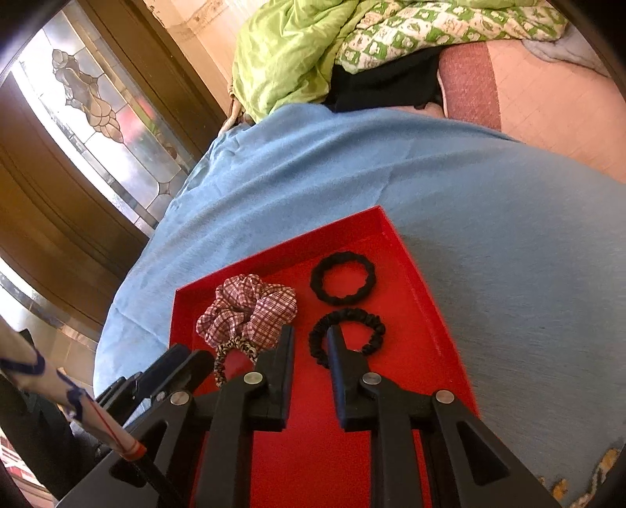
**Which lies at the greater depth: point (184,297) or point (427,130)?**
Point (427,130)

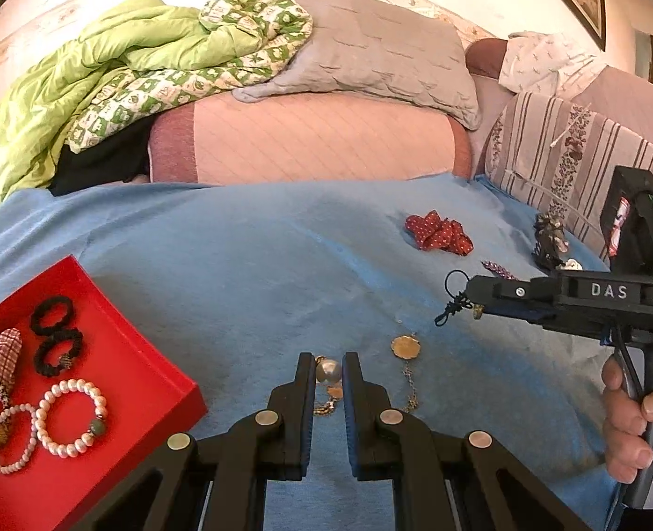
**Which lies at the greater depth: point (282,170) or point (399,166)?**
Point (399,166)

